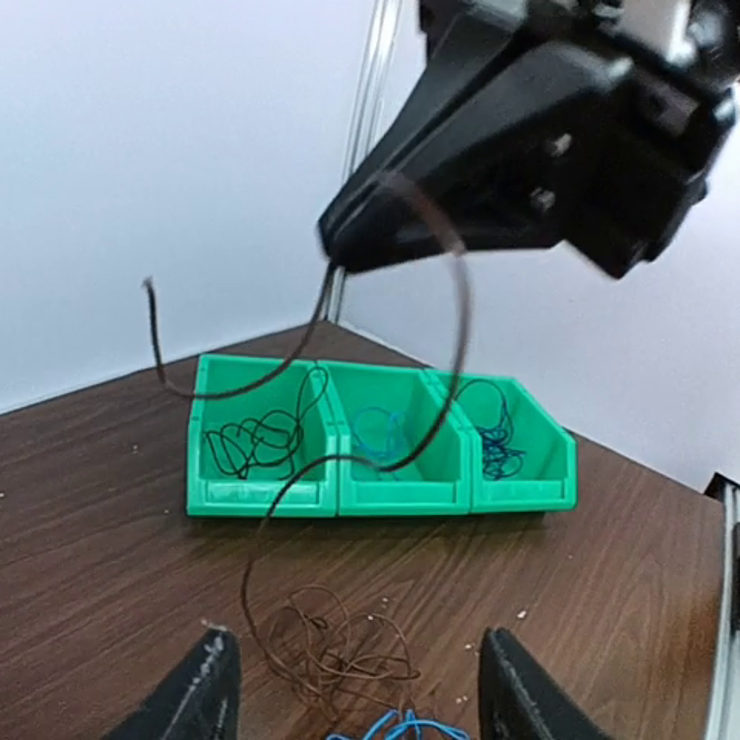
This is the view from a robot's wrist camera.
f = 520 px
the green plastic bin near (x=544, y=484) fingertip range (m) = 0.42
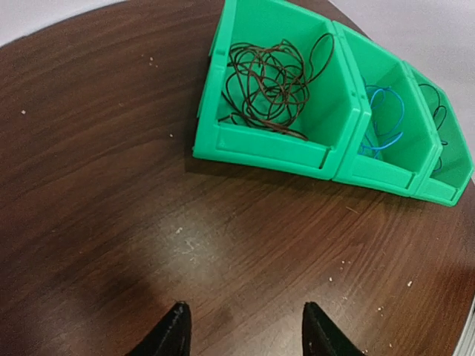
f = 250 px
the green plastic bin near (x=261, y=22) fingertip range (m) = 0.27
